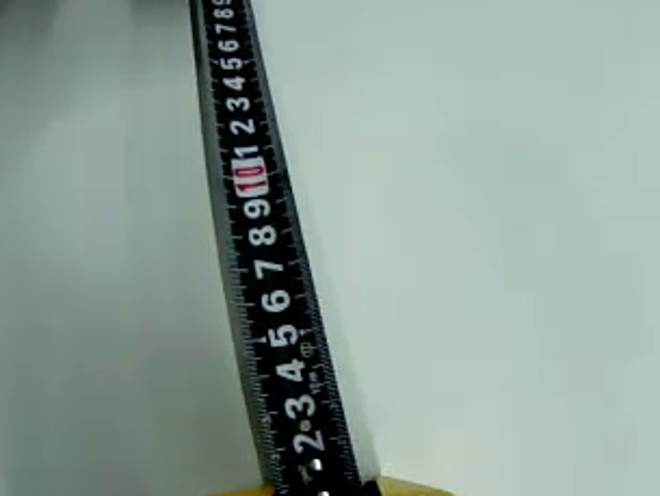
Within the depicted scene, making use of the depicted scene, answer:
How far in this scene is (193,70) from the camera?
6.60 inches

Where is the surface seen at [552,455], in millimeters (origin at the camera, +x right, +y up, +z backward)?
(75, -68, -129)

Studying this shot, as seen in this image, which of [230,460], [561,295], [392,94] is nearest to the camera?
[230,460]

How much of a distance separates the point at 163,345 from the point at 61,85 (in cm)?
12.3

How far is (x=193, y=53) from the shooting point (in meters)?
0.159

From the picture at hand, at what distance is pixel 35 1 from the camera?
18.3 cm

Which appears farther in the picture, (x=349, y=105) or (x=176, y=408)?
(x=349, y=105)

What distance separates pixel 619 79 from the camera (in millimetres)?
182

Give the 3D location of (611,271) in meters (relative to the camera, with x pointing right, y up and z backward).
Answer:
(0.106, -0.008, -0.150)

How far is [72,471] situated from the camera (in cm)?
11.9

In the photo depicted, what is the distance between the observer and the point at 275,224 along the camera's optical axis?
0.421 feet

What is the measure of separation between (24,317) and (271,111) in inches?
4.39

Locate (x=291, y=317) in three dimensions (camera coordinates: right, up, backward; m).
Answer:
(-0.010, -0.018, -0.119)

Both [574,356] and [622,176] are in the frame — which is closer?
[574,356]

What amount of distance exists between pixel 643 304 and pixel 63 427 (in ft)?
0.701

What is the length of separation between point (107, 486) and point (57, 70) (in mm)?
171

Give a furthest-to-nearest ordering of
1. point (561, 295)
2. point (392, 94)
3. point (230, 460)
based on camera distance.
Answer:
point (392, 94) → point (561, 295) → point (230, 460)

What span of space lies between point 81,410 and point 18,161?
0.103m

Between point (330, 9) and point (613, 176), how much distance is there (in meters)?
0.139

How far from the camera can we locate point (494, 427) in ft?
0.432

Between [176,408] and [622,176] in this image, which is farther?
[622,176]

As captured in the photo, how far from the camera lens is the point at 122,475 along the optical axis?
0.395 feet

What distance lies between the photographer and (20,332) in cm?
13.2
